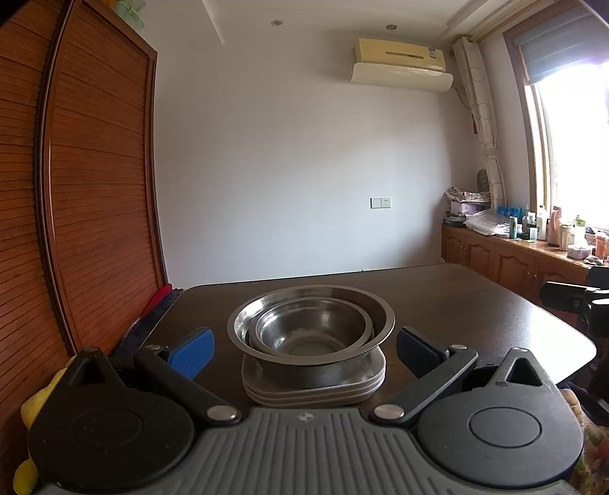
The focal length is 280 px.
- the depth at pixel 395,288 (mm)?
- 528 millimeters
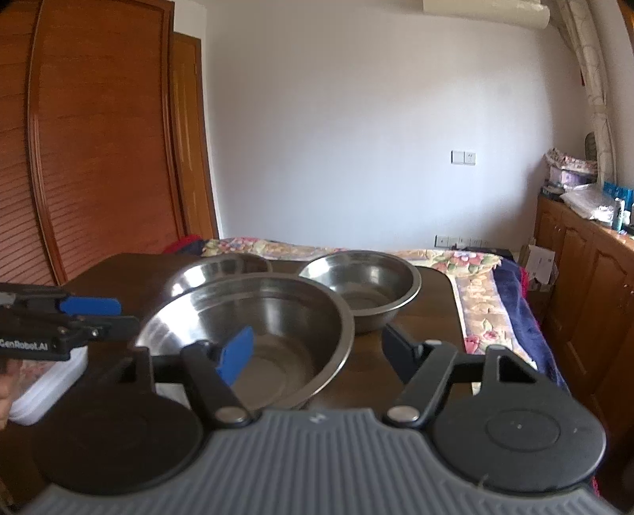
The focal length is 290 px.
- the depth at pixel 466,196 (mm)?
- 1689 millimeters
